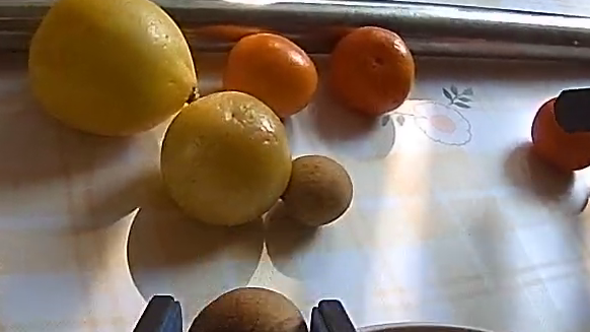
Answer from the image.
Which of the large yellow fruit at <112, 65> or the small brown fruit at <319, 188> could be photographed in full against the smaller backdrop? the small brown fruit
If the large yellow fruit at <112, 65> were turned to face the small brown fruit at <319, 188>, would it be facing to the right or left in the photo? right
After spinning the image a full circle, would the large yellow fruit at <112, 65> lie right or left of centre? left
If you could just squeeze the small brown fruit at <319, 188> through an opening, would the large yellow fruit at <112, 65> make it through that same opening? no
